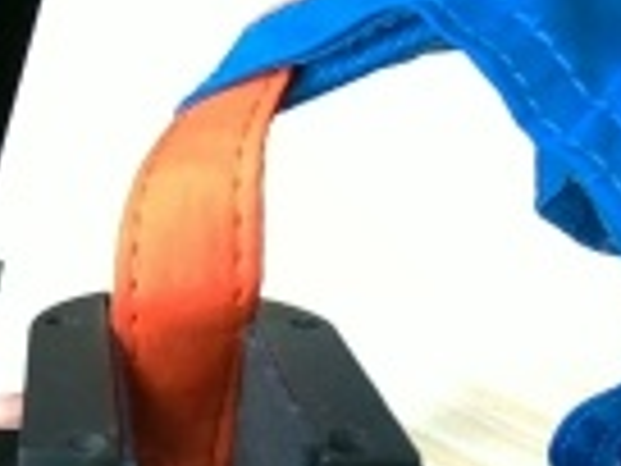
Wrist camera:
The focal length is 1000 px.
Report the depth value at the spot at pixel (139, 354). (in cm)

~10.9 centimeters

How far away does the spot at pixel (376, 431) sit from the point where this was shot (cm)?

~8.2 centimeters

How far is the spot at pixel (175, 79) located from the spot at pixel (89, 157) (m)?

~0.076 meters

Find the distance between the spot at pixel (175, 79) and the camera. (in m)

~0.534 meters

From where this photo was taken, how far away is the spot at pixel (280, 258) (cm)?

~47.5 centimeters

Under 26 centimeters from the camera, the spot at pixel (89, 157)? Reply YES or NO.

NO

